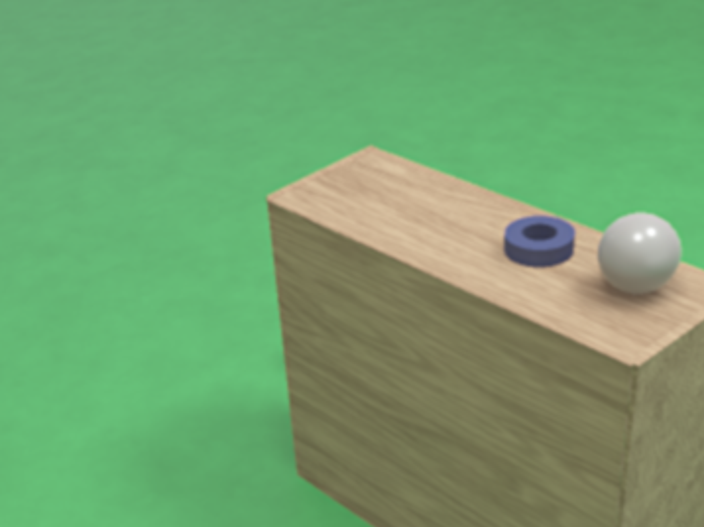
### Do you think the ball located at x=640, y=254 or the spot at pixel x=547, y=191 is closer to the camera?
The ball located at x=640, y=254.

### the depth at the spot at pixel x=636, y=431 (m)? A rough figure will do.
1.0 metres.

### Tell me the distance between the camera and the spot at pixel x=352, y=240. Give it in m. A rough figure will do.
1.1 metres.

